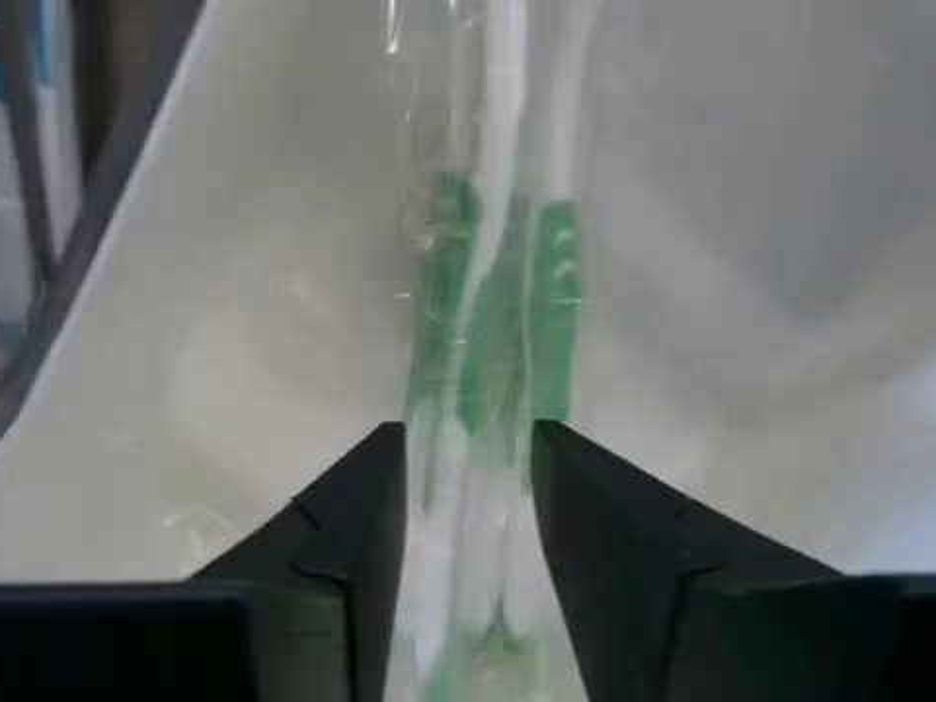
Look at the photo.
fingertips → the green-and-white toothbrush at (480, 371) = 0.038 meters
